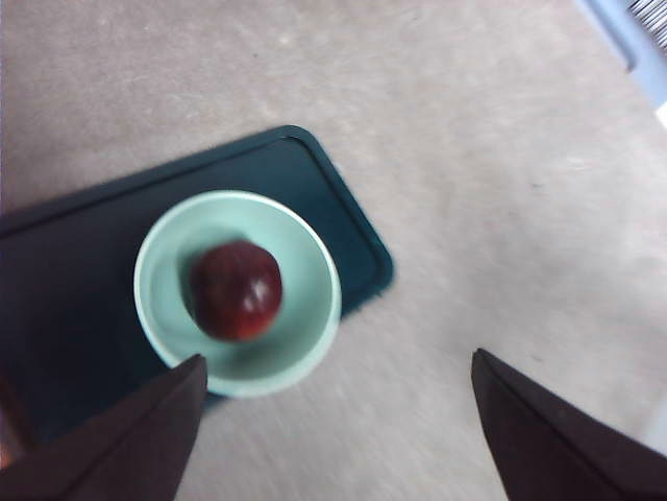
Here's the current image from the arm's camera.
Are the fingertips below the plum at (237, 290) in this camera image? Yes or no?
yes
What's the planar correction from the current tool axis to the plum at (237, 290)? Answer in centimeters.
left by 6.4, then down by 5.1
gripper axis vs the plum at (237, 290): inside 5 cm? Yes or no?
no
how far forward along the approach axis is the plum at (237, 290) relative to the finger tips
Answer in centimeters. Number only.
15.3
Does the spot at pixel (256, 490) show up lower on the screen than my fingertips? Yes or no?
yes
